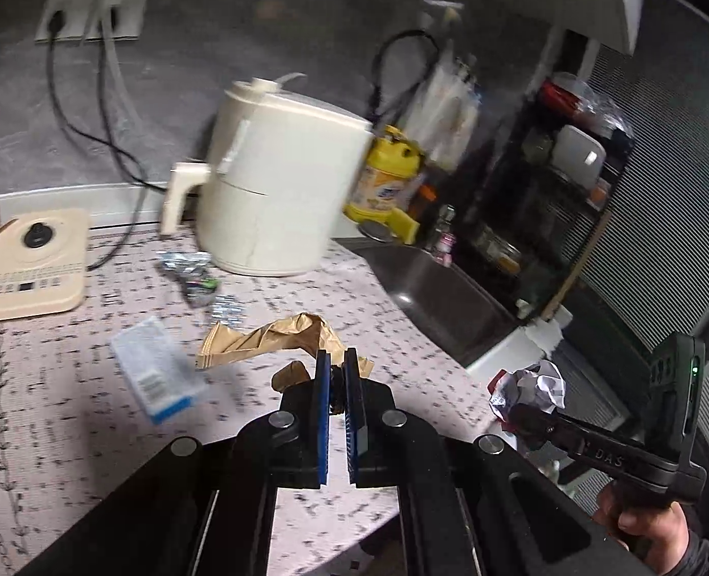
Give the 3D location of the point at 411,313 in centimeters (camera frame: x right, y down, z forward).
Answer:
(14.9, 6.8, 81.5)

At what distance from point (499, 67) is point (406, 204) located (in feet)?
1.73

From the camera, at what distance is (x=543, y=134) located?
618 mm

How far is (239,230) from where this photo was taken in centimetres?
38.5

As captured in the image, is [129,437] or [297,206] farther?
[297,206]

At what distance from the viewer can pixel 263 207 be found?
1.218 feet

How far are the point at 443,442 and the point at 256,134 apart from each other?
34.9cm

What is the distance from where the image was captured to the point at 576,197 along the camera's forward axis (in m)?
0.60

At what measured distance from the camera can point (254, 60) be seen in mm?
415

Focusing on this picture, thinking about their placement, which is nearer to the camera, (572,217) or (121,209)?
(121,209)

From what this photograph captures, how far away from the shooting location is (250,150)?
1.064 feet

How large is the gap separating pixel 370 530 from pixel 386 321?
12.12 inches

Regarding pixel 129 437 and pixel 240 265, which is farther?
pixel 240 265

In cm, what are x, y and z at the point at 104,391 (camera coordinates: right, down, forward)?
(-23.8, 10.3, 21.9)

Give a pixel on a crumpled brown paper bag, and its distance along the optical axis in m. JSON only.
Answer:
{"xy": [267, 338], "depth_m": 0.153}

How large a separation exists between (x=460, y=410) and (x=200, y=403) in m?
0.32

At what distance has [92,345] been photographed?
0.803 ft

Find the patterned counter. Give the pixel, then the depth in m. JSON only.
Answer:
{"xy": [78, 412], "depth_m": 0.188}

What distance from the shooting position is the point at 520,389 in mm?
205

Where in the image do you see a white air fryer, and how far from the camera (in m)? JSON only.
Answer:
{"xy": [277, 182], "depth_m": 0.356}
